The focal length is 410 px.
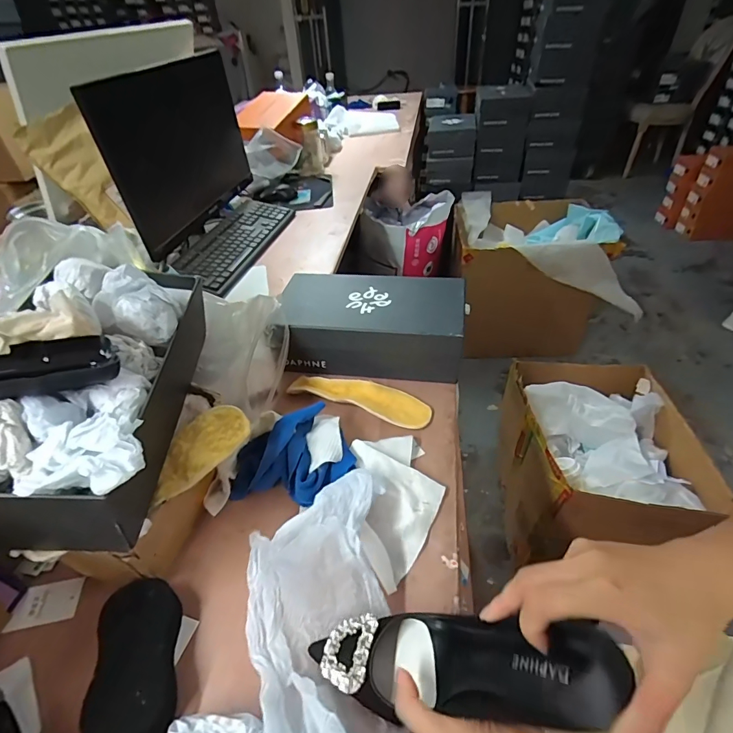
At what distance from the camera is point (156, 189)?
3.575 ft

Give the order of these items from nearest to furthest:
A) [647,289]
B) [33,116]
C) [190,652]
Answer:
[190,652] < [33,116] < [647,289]

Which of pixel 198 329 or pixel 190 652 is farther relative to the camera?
pixel 198 329

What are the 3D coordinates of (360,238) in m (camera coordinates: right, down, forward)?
(-0.020, -0.445, 1.453)

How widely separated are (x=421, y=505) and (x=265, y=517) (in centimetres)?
18.3

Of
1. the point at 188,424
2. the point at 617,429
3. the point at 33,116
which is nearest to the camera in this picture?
the point at 188,424

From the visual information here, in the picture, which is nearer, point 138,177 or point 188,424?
point 188,424

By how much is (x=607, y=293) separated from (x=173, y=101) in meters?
1.39

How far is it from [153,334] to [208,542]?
23.9cm

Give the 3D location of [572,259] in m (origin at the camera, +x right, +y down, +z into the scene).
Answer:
(0.666, -0.343, 1.341)

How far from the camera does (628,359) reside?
1.67 meters

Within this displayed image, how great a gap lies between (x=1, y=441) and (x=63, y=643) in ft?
0.82

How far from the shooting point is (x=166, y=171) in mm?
1086

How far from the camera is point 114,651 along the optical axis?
0.35 meters

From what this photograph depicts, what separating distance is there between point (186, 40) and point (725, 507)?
1.59m

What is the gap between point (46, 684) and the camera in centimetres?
37.6

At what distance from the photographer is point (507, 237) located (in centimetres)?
160.1

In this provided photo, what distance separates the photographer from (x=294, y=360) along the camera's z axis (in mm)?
660

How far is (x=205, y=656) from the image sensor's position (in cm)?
37.8

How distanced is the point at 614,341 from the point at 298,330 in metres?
1.61

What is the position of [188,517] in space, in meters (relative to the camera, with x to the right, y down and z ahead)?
(-0.200, 0.169, 0.458)

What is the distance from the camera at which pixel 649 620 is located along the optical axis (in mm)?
231

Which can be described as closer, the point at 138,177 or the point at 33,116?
the point at 33,116
